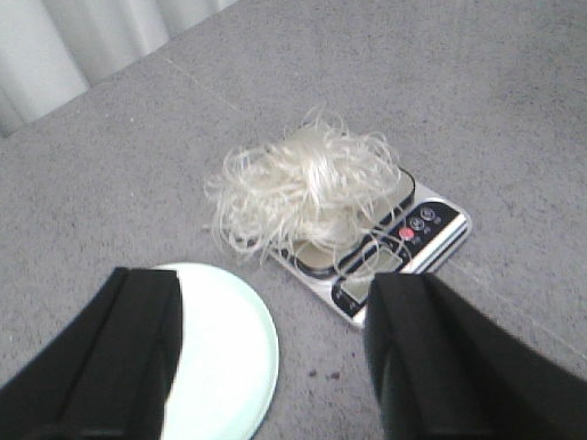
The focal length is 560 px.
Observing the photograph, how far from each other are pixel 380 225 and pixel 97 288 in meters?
0.27

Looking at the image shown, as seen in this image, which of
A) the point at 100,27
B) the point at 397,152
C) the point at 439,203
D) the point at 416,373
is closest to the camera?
the point at 416,373

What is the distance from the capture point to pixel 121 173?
615 mm

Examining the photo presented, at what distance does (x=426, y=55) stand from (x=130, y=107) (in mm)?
371

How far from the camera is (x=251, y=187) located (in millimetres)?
458

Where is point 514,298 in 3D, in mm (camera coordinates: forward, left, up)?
(472, -181, -63)

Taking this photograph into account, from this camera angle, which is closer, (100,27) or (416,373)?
(416,373)

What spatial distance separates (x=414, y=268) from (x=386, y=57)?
0.32 meters

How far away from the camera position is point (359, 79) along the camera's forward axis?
66.4 centimetres

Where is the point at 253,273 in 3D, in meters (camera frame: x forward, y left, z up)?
(0.515, 0.037, -0.048)

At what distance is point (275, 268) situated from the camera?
0.52m

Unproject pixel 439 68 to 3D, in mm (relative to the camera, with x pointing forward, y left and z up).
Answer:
(657, -173, 179)

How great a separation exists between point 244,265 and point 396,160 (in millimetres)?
192

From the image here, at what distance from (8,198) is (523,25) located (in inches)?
25.22

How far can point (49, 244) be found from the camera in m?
0.57

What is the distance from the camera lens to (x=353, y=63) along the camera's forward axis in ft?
2.25

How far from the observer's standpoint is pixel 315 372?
45.3 centimetres

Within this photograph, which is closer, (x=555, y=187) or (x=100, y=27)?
(x=555, y=187)

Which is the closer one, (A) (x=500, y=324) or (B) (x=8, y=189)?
(A) (x=500, y=324)

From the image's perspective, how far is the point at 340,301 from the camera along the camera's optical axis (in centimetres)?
46.4

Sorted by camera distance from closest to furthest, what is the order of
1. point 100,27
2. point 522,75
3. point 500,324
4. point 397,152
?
point 500,324
point 397,152
point 522,75
point 100,27

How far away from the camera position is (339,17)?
748 mm

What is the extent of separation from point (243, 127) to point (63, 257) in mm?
238
